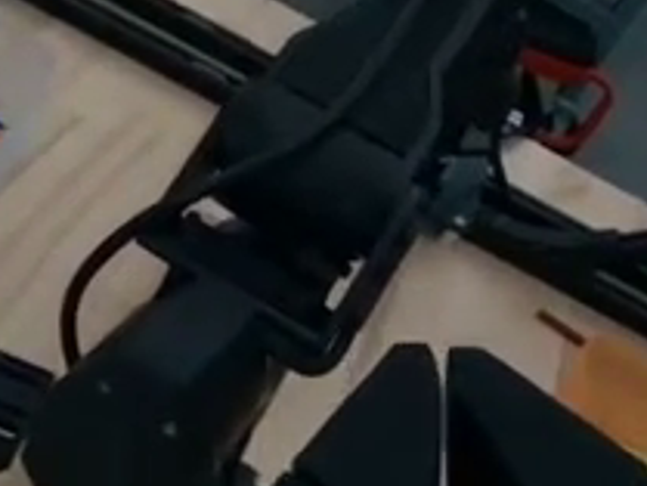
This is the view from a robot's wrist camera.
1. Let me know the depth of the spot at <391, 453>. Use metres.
about 0.078 metres
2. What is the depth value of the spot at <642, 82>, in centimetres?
about 314.8 centimetres
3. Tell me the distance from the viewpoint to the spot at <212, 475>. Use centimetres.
about 31.9 centimetres
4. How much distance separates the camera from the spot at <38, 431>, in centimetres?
about 31.5 centimetres
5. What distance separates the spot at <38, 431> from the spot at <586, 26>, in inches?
about 90.7 inches
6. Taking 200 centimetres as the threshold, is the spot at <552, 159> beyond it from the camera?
no
